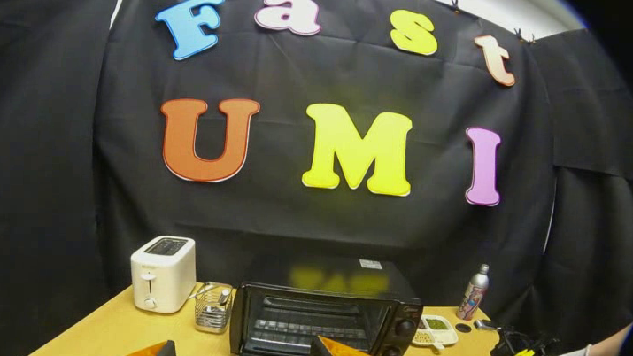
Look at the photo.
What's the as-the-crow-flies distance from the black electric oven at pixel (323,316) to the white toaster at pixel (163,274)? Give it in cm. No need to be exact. I'd say 36 centimeters.
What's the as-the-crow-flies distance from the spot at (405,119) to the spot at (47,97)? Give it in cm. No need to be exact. I'd say 106 centimeters.
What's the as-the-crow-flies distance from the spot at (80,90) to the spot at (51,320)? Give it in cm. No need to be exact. I'd say 82 centimeters.
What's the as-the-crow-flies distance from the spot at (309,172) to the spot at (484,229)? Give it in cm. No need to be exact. I'd say 63 centimeters.
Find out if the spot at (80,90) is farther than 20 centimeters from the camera yes
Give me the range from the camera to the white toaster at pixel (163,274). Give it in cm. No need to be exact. The white toaster at pixel (163,274) sits about 49 centimeters away.
